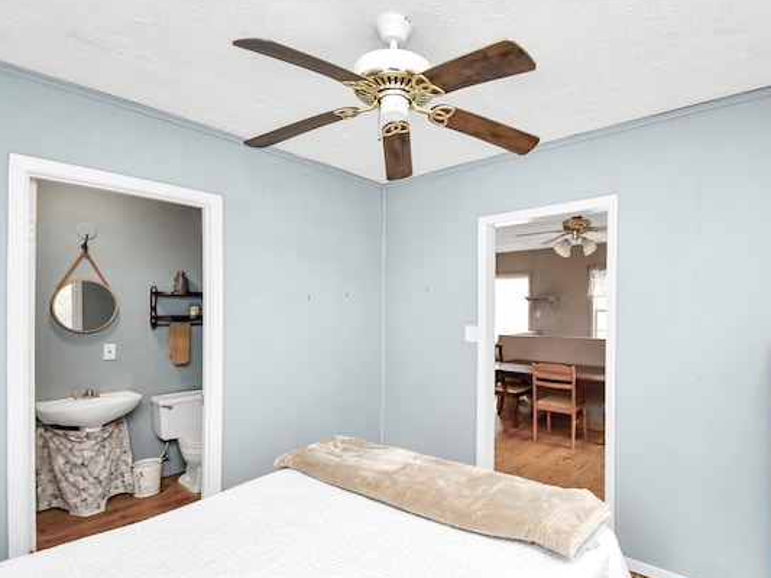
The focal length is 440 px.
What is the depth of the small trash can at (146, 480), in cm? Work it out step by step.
Endpoints: (147, 458), (147, 497)
Physical size ~ 28.5 cm
Size in the image = 497 - 458 = 39 px
Depth = focal length * physical size / size in the image = 440 * 28.5 / 39 = 321.5 cm
